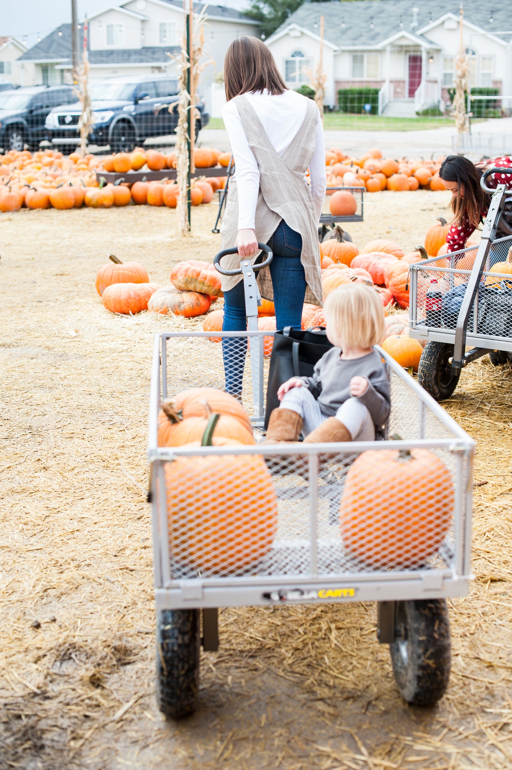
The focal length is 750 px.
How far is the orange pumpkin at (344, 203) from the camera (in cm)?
850.8
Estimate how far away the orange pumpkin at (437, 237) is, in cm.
711.3
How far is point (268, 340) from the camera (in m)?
4.852
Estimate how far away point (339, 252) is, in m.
7.059
